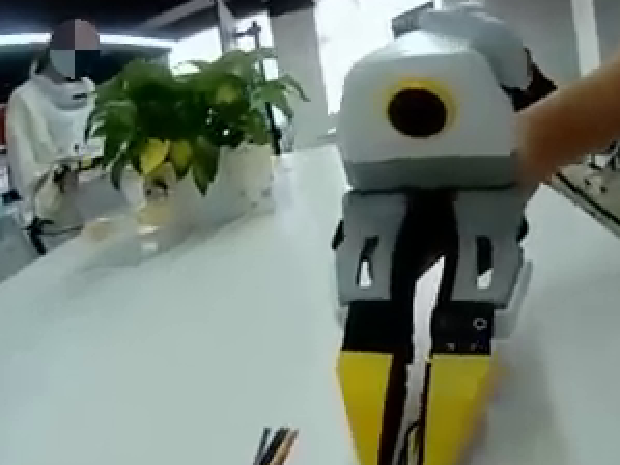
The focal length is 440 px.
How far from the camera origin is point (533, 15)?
4.491 meters

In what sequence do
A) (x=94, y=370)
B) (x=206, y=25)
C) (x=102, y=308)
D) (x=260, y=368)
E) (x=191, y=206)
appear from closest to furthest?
1. (x=260, y=368)
2. (x=94, y=370)
3. (x=102, y=308)
4. (x=191, y=206)
5. (x=206, y=25)

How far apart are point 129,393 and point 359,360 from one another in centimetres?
20.5

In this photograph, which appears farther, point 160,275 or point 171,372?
point 160,275

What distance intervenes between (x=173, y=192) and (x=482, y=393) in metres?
0.629

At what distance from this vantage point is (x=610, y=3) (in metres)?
3.554

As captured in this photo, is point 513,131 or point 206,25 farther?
point 206,25

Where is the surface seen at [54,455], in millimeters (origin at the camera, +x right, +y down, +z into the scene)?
(-175, 128, 222)

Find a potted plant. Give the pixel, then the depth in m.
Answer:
[183, 115], 0.658 m

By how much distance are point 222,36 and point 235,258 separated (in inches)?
69.93

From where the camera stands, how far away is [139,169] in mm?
732

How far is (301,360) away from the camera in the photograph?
27.1 centimetres

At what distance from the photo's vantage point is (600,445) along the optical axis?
0.140 m

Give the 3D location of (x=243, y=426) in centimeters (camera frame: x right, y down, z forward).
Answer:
(-3.9, 10.1, 21.8)

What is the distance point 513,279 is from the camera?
6.00 inches

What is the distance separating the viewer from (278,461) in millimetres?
185

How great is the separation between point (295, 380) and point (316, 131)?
5523 mm

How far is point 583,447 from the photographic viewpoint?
0.467 feet
